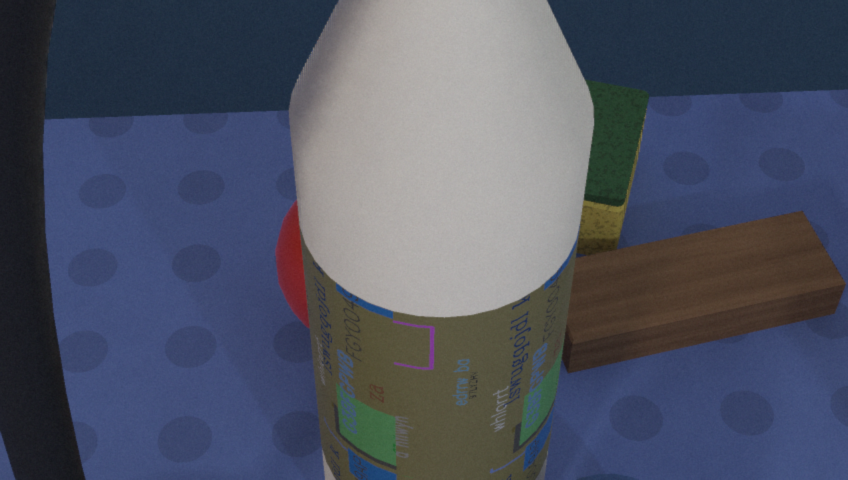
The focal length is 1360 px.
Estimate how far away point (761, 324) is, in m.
0.523
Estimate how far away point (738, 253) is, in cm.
52.5
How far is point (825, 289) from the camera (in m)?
0.516
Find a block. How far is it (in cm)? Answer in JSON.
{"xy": [697, 290], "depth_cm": 51.3}
